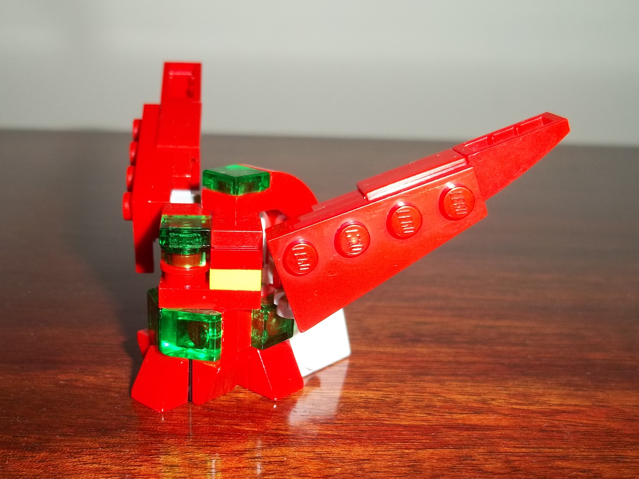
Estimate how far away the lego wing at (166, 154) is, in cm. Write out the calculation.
Edges: (179, 62), (150, 273)
Actual span ≈ 4.1 cm
Span in the image = √((179 − 150)² + (273 − 62)²) = 213 px
Focal length ≈ 870 px
Distance from the camera = focal length × actual span / span in the image = 870 × 4.1 / 213 = 16.7 cm
